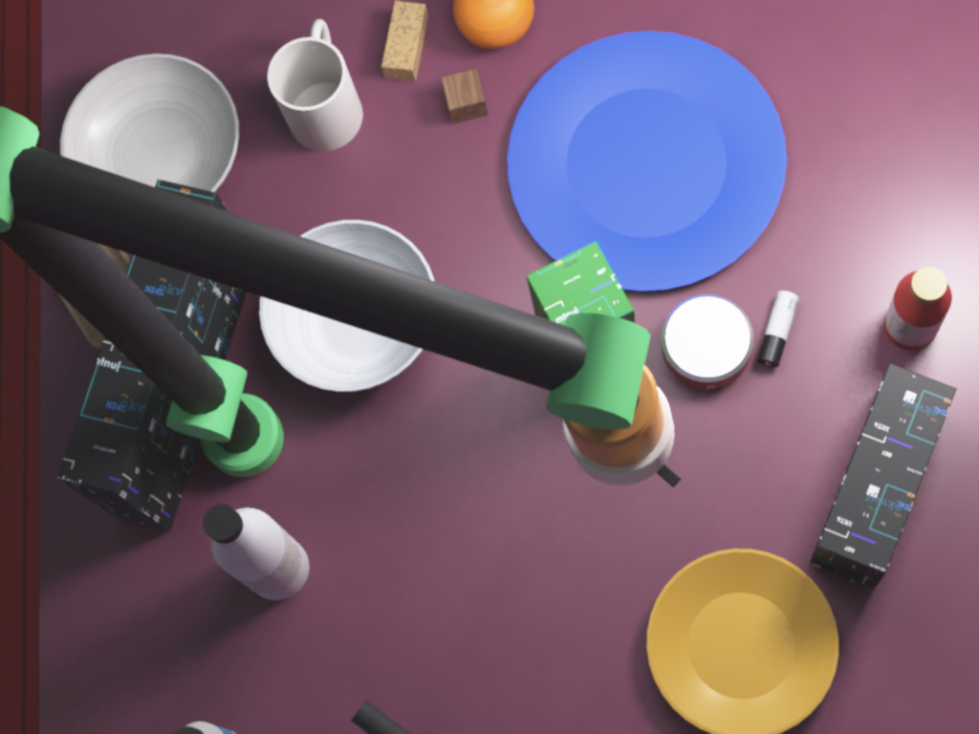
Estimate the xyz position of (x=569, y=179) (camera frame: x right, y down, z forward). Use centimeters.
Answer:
(7.8, -18.3, 180.9)

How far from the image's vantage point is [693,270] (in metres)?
1.762

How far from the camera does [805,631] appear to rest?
5.468 ft

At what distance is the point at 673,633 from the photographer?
1675mm

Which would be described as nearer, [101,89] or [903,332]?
[903,332]

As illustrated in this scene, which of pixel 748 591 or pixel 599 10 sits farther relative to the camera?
pixel 599 10

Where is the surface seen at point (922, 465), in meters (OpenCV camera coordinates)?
(0.376, 0.086, 1.613)

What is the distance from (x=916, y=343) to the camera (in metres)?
1.713

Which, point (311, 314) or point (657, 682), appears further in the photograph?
point (311, 314)

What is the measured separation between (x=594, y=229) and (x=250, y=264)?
2.327 feet

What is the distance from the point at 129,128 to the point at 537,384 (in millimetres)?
815

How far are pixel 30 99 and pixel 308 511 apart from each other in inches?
54.21

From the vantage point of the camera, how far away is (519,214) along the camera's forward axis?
1.808m

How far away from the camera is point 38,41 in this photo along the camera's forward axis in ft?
9.553

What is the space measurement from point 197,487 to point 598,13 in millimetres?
614

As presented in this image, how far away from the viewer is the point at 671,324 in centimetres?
172.8

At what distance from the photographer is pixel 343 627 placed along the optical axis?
171.5cm
